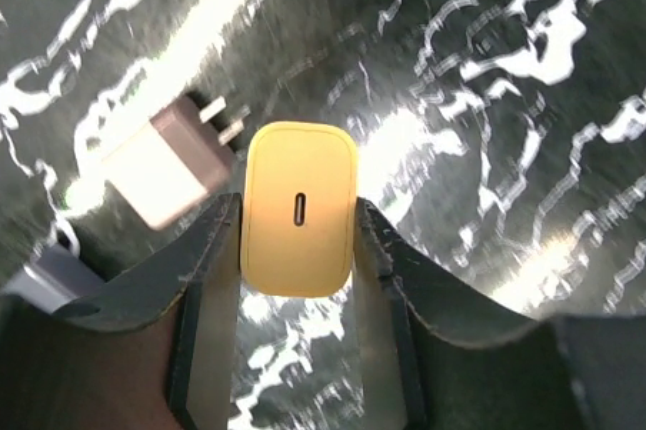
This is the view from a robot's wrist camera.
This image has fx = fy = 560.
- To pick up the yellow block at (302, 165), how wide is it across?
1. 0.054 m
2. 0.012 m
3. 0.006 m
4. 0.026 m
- 4. 0.026 m
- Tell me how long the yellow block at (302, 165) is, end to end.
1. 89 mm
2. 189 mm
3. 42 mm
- 3. 42 mm
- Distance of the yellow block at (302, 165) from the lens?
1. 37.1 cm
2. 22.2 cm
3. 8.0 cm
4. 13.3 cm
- 4. 13.3 cm
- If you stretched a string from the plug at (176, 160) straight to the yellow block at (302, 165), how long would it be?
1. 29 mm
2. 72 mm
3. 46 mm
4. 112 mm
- 4. 112 mm
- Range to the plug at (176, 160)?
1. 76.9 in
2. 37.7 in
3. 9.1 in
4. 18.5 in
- 3. 9.1 in
